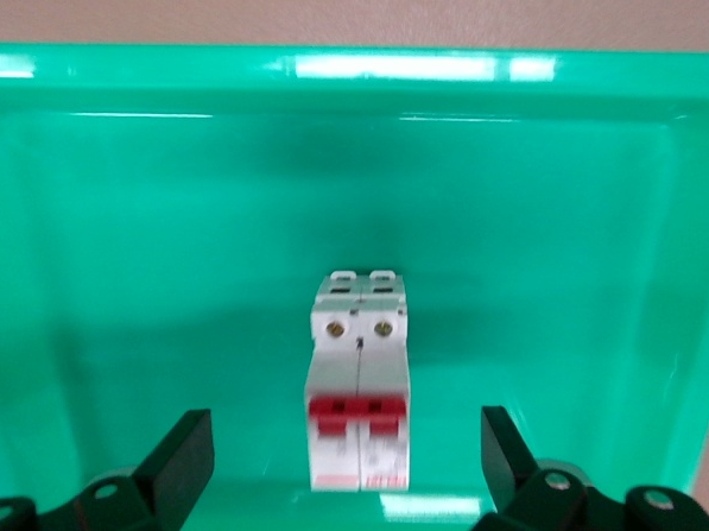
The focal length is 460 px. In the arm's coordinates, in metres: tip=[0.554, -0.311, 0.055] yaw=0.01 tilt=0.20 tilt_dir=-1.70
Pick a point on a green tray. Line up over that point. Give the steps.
Green tray: pixel (659, 200)
Spot straight below the gripper: (346, 416)
Gap right in the image ~ 0.131 m
Gap up in the image ~ 0.067 m
Image right, in the arm's axes = (cos(yaw), sin(yaw)) = (cos(0.01), sin(0.01)) = (1.000, 0.010)
Image up, in the arm's axes = (-sin(yaw), cos(yaw)) = (-0.010, 1.000)
Move = gap right * image right + gap up * image up = 0.131 * (1.000, 0.010) + 0.067 * (-0.010, 1.000) = (0.130, 0.068) m
Target = tip + move = (0.554, -0.311) + (0.130, 0.068) = (0.684, -0.243) m
Distance to move = sqrt(0.130**2 + 0.068**2) = 0.147 m
Lined up to begin with (within 0.02 m)? 0.147 >= 0.02, so no
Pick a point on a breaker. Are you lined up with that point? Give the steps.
Breaker: pixel (359, 384)
Spot straight below the gripper: (346, 416)
Gap right in the image ~ 0.004 m
Gap up in the image ~ 0.016 m
Image right, in the arm's axes = (cos(yaw), sin(yaw)) = (cos(0.01), sin(0.01)) = (1.000, 0.010)
Image up, in the arm's axes = (-sin(yaw), cos(yaw)) = (-0.010, 1.000)
Move = gap right * image right + gap up * image up = 0.004 * (1.000, 0.010) + 0.016 * (-0.010, 1.000) = (0.004, 0.016) m
Target = tip + move = (0.554, -0.311) + (0.004, 0.016) = (0.558, -0.295) m
Distance to move = sqrt(0.004**2 + 0.016**2) = 0.016 m
Lined up (within 0.02 m)? 0.016 < 0.02, so yes
